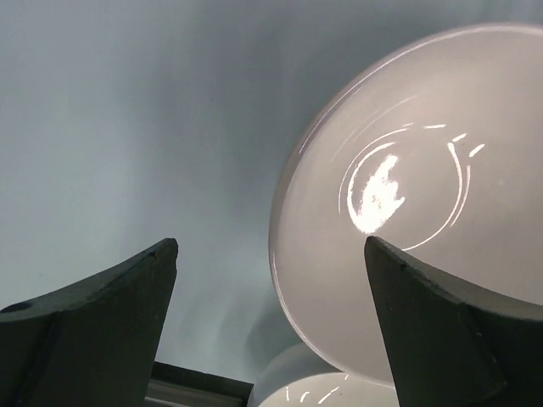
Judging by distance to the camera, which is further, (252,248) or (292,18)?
(252,248)

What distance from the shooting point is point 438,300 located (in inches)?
3.30

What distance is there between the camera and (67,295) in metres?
0.09

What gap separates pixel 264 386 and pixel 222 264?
0.09 meters

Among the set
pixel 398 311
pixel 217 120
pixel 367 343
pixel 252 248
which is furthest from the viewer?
pixel 252 248

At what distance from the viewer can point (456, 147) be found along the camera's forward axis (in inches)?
8.84

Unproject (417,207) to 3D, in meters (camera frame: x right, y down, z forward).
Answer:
(0.105, 0.001, 0.244)

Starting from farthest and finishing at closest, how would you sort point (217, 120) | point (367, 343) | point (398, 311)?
point (217, 120) > point (367, 343) > point (398, 311)

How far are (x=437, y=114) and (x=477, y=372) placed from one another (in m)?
0.17

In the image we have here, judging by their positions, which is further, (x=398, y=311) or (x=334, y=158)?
(x=334, y=158)

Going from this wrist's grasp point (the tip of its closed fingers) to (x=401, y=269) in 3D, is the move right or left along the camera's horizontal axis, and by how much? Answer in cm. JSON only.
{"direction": "right", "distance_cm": 4.3}

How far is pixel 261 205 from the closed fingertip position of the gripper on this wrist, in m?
0.09

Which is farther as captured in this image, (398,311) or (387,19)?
(387,19)

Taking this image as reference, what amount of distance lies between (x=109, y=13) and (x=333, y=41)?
0.14 metres

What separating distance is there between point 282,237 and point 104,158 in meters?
0.14

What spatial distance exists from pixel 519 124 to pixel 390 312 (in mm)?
151

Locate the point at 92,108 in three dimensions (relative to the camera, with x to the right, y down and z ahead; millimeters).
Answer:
(-117, -63, 212)

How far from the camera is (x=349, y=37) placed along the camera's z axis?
0.20 m

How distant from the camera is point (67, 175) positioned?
225mm

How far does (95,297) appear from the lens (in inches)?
3.29

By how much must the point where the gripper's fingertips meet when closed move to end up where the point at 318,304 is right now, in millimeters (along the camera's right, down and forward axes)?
(27, 40, 43)

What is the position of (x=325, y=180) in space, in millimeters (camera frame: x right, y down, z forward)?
(34, -17, 220)

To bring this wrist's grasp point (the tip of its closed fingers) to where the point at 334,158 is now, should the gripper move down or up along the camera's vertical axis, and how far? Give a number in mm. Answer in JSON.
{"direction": "up", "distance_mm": 49}

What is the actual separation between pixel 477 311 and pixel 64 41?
0.25 m

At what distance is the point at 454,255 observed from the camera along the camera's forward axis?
25.2 cm

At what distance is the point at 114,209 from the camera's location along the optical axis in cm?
23.4

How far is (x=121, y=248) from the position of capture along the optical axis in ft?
0.80
